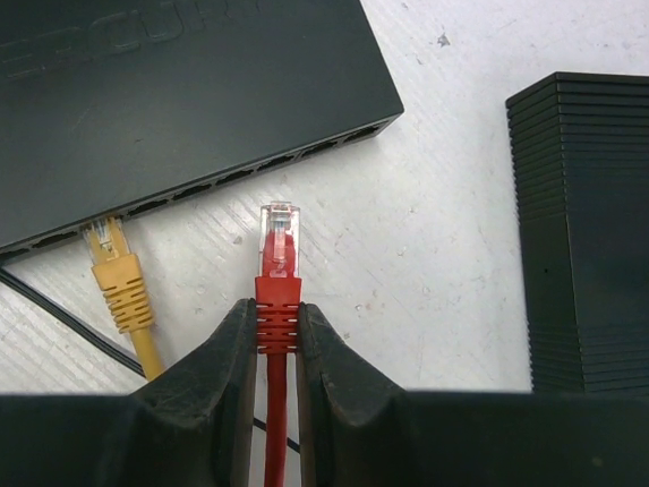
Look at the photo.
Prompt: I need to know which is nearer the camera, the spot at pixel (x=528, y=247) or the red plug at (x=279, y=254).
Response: the red plug at (x=279, y=254)

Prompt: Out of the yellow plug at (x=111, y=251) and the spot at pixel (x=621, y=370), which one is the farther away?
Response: the spot at pixel (x=621, y=370)

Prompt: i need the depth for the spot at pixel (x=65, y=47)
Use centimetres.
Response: 14 centimetres

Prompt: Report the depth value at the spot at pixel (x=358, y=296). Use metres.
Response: 0.18 metres

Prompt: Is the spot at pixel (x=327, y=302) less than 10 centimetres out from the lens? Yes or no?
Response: no

